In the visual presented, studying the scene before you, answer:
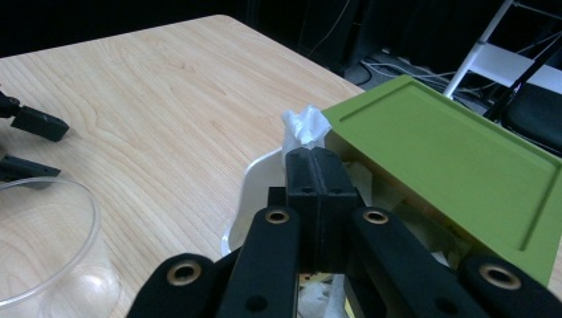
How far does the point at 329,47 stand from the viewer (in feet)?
5.285

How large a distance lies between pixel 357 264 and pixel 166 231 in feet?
0.714

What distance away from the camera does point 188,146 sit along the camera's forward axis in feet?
1.075

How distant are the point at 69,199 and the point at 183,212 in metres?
0.108

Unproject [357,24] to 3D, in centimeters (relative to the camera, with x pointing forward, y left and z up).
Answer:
(149.8, -40.0, 70.1)

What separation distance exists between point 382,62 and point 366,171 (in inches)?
79.82

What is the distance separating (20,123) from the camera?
27.6 centimetres

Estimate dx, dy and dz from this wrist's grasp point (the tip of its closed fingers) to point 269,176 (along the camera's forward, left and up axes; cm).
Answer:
(6.9, 1.6, -0.5)

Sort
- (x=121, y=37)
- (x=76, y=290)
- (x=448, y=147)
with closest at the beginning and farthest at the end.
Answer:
(x=76, y=290)
(x=448, y=147)
(x=121, y=37)

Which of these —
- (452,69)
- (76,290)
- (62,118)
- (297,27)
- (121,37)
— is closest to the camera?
(76,290)

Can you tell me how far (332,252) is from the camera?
8.2cm

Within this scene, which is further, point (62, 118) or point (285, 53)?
point (285, 53)

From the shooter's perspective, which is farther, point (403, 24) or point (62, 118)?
point (403, 24)

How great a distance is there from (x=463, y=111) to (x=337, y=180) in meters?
0.195

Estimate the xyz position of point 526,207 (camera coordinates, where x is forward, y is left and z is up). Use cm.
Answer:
(16.2, -13.9, -2.8)

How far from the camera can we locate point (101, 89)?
37.6 cm

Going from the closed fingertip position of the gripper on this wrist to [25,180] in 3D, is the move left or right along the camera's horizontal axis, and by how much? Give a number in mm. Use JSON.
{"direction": "left", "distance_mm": 148}

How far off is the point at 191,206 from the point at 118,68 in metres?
0.273

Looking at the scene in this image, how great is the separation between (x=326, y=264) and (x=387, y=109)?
6.26 inches

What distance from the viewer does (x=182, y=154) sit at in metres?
0.317

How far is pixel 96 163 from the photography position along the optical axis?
0.289 meters

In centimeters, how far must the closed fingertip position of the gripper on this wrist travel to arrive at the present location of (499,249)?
10.0

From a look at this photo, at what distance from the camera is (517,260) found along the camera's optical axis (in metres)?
0.129

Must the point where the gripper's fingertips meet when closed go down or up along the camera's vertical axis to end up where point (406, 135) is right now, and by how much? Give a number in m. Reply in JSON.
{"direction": "up", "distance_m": 0.022}

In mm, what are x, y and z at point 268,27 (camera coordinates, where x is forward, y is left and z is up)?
(1577, 66, 722)

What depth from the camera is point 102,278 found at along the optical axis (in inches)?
6.95
